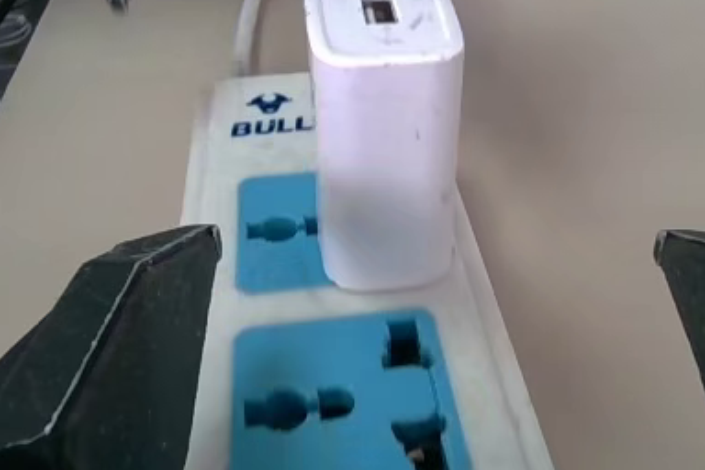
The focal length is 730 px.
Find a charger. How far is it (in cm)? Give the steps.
Pixel: (382, 133)
Endpoints: (315, 128), (459, 119)
Size in pixels = √((459 − 315)² + (128 − 119)²) = 144 px
Actual size ≈ 2.5 cm
Distance = focal length × actual size ÷ size in pixels = 730 × 2.5 ÷ 144 = 12.7 cm
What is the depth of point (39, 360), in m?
0.063
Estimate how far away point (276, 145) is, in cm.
17.4
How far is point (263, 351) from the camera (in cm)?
12.8
